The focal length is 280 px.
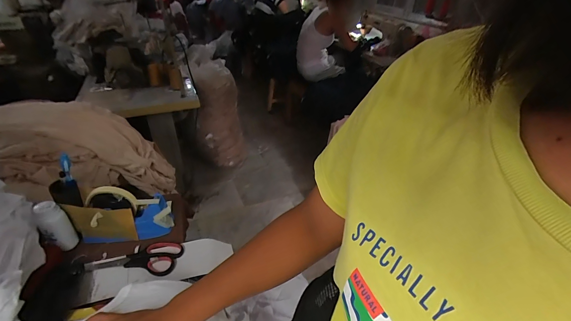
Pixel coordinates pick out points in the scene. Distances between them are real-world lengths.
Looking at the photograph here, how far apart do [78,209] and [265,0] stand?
2.17 m

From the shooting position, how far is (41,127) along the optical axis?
2.069ft

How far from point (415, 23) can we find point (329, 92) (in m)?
0.96

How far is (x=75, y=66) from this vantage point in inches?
60.53

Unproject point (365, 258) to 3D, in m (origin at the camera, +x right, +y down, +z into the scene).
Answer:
(0.060, 0.073, 0.210)

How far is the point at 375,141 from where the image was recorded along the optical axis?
242 millimetres

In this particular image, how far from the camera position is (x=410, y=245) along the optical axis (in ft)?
0.62

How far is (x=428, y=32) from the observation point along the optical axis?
2152 mm

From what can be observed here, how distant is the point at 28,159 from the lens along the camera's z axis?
1.938ft

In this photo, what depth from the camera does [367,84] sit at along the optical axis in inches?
79.18

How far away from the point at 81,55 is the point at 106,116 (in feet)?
3.78

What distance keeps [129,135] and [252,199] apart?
1101 millimetres

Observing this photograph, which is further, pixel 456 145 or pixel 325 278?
pixel 325 278

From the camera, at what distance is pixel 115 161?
685 millimetres

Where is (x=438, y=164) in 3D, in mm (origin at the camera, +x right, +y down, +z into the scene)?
(102, 3, 189)

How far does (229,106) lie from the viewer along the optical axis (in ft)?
5.78

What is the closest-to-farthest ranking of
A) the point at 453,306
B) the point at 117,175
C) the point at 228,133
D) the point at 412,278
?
1. the point at 453,306
2. the point at 412,278
3. the point at 117,175
4. the point at 228,133

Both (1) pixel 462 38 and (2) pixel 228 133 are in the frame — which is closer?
(1) pixel 462 38

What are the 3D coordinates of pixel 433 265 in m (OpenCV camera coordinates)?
(0.091, 0.065, 0.173)

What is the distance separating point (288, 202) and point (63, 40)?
1.52m

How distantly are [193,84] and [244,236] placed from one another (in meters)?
0.84

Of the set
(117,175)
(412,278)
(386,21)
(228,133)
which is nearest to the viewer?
(412,278)

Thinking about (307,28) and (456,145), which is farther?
(307,28)
